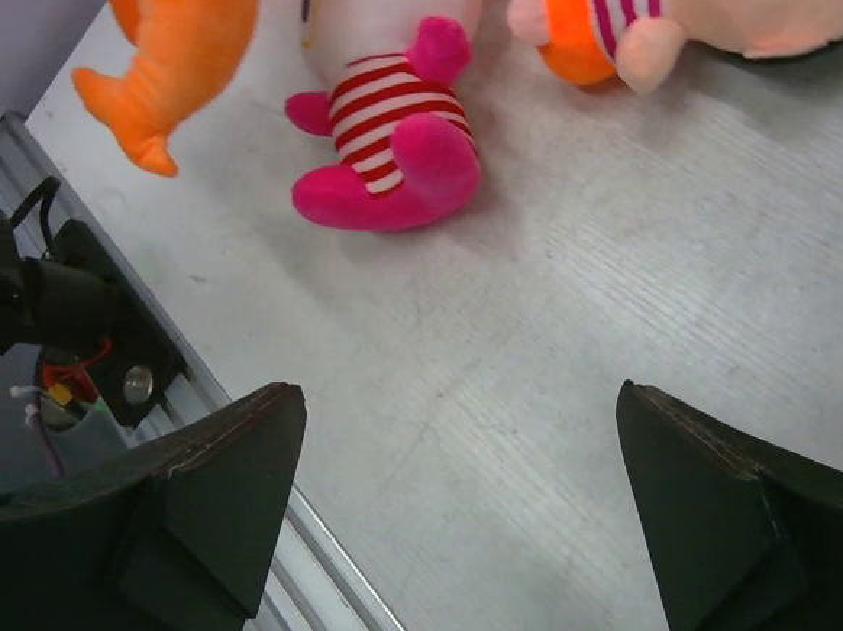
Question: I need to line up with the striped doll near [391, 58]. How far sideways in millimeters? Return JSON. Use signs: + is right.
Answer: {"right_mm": -34}

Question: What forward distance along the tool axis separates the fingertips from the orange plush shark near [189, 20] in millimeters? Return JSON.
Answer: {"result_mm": 166}

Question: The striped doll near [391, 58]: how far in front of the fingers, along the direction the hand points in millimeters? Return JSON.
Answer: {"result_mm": 219}

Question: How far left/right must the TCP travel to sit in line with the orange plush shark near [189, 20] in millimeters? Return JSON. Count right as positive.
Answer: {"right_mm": -111}

